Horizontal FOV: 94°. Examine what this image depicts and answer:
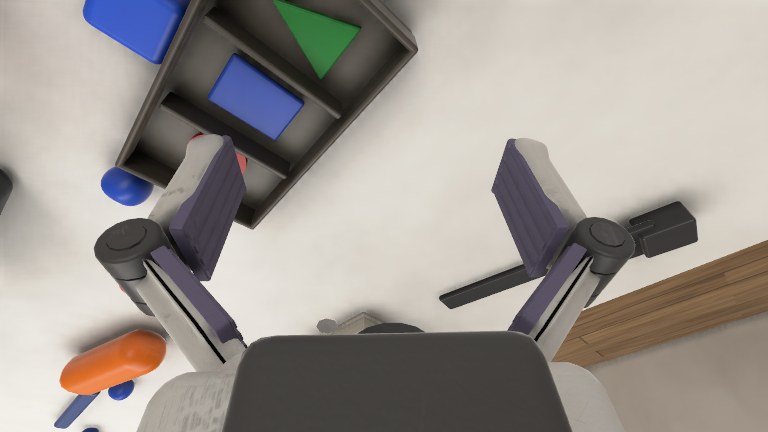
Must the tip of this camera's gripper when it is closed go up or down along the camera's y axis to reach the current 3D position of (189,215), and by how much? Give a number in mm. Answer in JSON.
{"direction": "down", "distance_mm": 20}

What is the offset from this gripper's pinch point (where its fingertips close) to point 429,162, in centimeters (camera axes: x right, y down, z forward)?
(2.9, -1.0, 6.2)

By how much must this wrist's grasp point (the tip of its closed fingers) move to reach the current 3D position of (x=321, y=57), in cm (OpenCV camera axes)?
(-2.1, -4.4, 1.1)

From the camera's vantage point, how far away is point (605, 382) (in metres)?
2.344

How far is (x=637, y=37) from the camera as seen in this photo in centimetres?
15.4

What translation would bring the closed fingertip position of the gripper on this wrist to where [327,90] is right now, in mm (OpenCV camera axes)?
(-20, -36, 24)

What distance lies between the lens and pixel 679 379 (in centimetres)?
210.5

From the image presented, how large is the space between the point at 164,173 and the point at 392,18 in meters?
0.132

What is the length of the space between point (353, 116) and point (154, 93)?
0.079m

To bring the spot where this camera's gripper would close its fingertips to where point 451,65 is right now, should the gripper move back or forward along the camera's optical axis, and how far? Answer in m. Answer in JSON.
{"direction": "forward", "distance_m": 0.025}

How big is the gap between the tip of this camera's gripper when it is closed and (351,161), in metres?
0.062

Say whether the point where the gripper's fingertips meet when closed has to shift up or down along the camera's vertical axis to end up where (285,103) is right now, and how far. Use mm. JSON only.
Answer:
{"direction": "up", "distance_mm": 30}

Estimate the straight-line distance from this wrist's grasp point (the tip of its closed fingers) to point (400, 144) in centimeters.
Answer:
5.7

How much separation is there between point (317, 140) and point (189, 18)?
0.069 m

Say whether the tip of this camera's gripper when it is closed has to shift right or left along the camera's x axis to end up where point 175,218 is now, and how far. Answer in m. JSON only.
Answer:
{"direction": "left", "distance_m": 0.050}

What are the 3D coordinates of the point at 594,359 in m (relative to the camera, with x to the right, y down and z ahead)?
(1.390, 0.947, 2.376)

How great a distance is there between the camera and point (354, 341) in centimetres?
3.6

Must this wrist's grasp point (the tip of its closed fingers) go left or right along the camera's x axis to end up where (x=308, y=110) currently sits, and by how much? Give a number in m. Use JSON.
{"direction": "left", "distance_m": 0.030}

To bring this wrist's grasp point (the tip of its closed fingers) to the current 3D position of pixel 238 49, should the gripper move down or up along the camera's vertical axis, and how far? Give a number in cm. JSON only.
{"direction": "up", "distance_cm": 4.7}

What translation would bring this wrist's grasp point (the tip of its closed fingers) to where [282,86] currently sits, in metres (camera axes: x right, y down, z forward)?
(-0.039, -0.036, 0.020)
